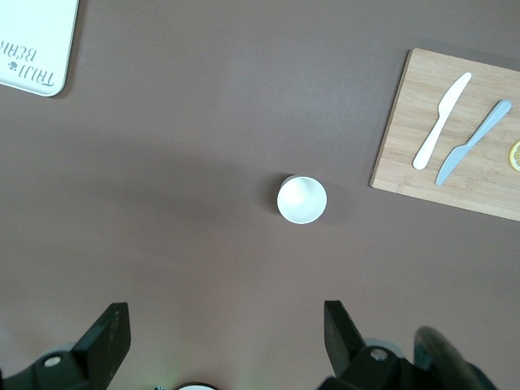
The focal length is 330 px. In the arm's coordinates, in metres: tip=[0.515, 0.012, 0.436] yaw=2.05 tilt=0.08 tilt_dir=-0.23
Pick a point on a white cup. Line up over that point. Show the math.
White cup: at (302, 197)
Going straight down, the gripper lands at: (252, 175)
Gap right in the image ≈ 0.089 m
Gap up in the image ≈ -0.039 m
Image right, in the arm's axes = (cos(yaw), sin(yaw)) = (cos(2.05), sin(2.05)) = (-0.461, 0.887)
Image up, in the arm's axes = (-sin(yaw), cos(yaw)) = (-0.887, -0.461)
Move = gap right × image right + gap up × image up = 0.089 × (-0.461, 0.887) + (-0.039) × (-0.887, -0.461) = (-0.006, 0.097) m
New position = tip + move = (0.515, 0.012) + (-0.006, 0.097) = (0.509, 0.109) m
Distance to move = √((-0.006)² + 0.097²) = 0.097 m
Lined up already (within 0.02 m)? 0.097 ≥ 0.02, so no
